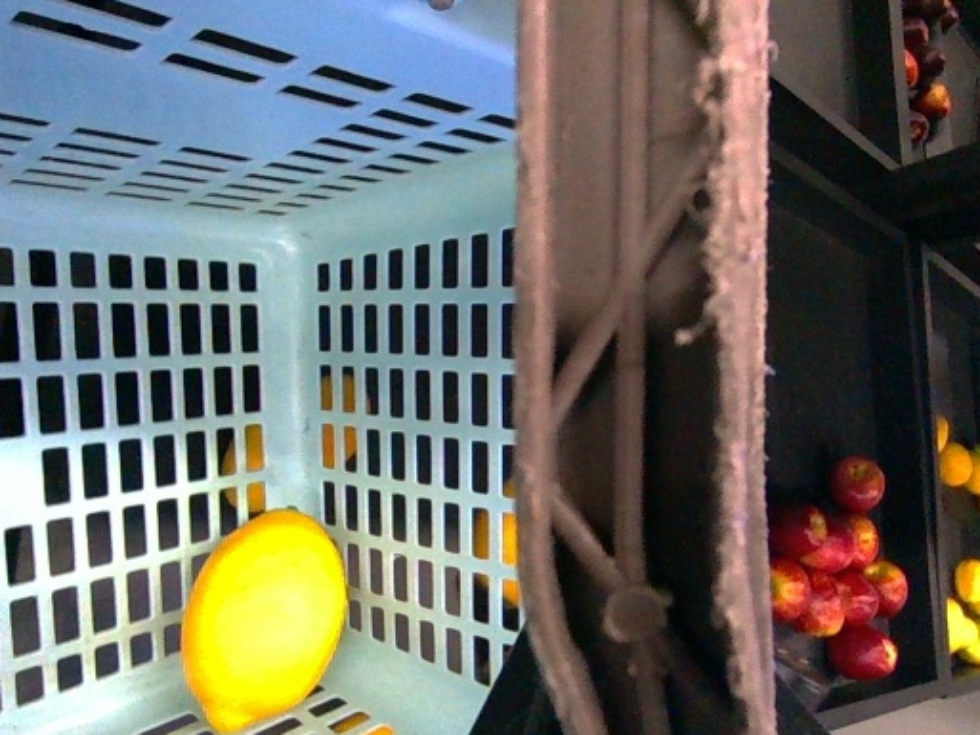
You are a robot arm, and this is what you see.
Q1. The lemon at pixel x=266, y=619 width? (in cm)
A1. 6.2 cm.

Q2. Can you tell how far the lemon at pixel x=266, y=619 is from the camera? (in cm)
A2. 30.4 cm.

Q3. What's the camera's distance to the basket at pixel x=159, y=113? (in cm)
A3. 20.0 cm.

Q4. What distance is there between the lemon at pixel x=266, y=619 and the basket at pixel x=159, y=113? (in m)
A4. 0.193 m.

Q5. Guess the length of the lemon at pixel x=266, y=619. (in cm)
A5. 8.9 cm.

